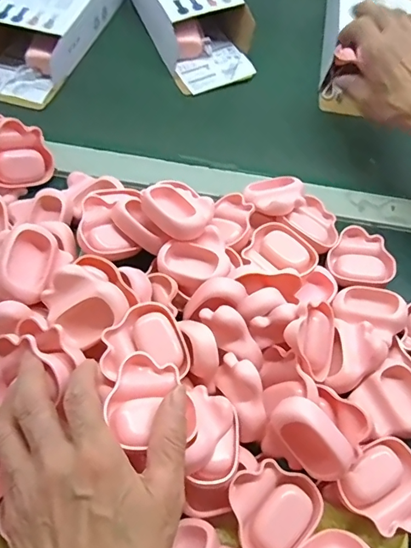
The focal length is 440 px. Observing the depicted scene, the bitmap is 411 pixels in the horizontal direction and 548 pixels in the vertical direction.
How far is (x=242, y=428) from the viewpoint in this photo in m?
0.308

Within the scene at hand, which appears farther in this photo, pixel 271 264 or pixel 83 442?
pixel 271 264

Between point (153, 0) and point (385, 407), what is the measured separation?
53.8 centimetres

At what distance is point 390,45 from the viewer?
420 millimetres

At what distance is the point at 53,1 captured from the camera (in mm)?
542

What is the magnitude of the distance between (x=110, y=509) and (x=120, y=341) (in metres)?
0.131

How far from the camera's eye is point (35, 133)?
1.447 feet

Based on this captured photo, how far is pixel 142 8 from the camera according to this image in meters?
0.609

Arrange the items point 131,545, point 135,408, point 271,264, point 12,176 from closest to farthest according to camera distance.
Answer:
point 131,545, point 135,408, point 271,264, point 12,176

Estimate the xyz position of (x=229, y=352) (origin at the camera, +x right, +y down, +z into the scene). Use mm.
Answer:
(19, 60, 329)

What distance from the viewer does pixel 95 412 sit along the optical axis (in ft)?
0.817

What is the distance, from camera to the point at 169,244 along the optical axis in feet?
1.241

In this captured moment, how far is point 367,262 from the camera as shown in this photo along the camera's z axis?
16.26 inches

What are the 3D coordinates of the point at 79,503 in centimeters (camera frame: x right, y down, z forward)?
(-6.4, 11.7, 21.6)

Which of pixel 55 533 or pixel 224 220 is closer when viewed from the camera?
pixel 55 533

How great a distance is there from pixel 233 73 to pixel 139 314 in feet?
1.211

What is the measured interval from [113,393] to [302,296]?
211 mm

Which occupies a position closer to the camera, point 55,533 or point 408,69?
point 55,533

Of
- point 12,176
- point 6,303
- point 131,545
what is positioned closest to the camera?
point 131,545

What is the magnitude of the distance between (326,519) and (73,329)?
0.767 feet

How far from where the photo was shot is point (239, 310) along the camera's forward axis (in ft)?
1.110

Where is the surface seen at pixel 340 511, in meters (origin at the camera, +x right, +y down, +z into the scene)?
(0.096, 0.170, 0.298)

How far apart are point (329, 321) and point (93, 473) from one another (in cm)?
21.5
